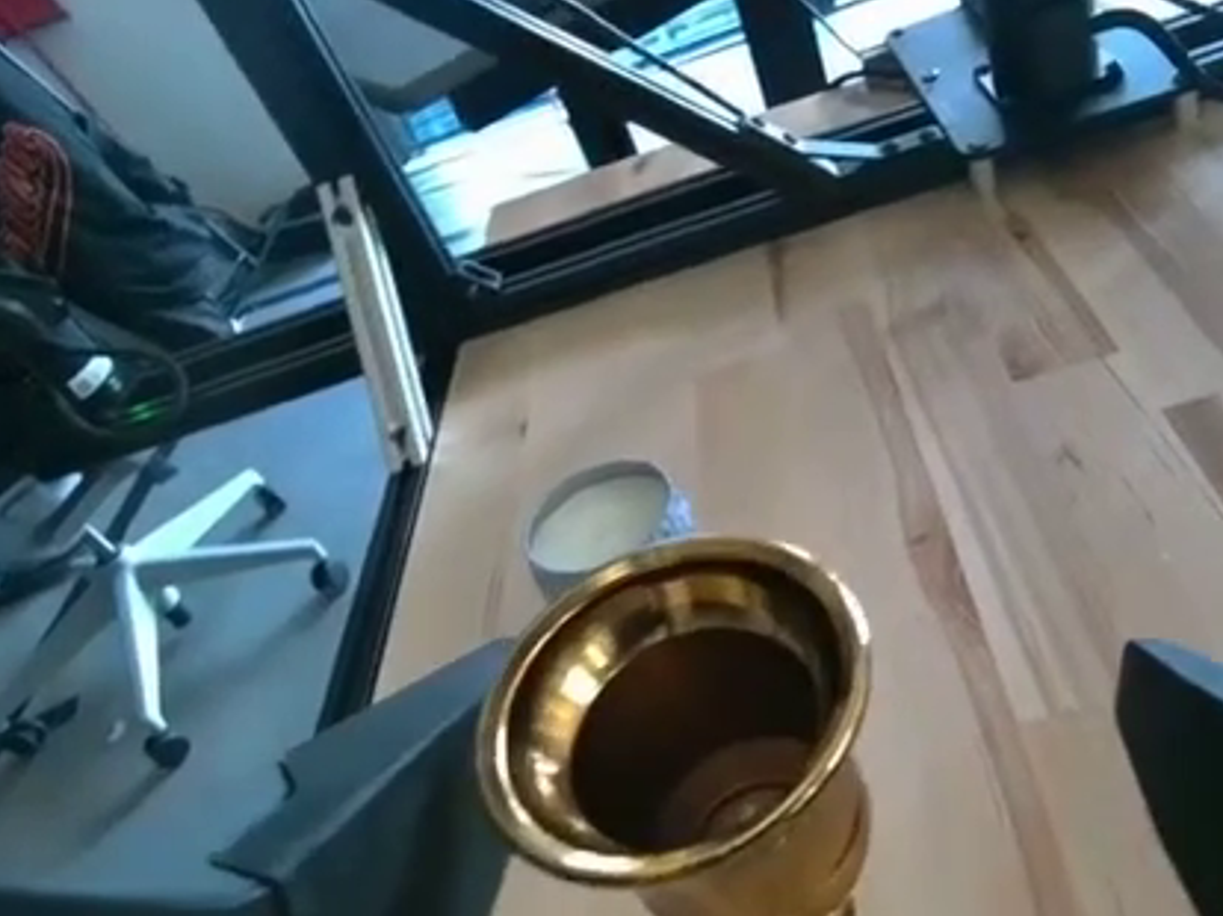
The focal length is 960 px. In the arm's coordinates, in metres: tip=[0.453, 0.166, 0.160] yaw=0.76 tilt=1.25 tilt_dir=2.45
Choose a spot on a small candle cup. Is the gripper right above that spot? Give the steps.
Small candle cup: at (615, 509)
Where the gripper would land: below the picture
Offset right in the picture ≈ -0.109 m
Offset up in the picture ≈ 0.204 m
Picture right, in the arm's axes = (cos(yaw), sin(yaw)) = (cos(0.76), sin(0.76)) = (0.725, 0.689)
Picture up, in the arm's axes = (-sin(yaw), cos(yaw)) = (-0.689, 0.725)
Move = offset right × picture right + offset up × picture up = -0.109 × (0.725, 0.689) + 0.204 × (-0.689, 0.725) = (-0.220, 0.073) m
Goal = tip + move = (0.453, 0.166) + (-0.220, 0.073) = (0.233, 0.239) m
Length of the move = √((-0.220)² + 0.073²) = 0.232 m
Lined up (within 0.02 m)? 0.232 ≥ 0.02, so no
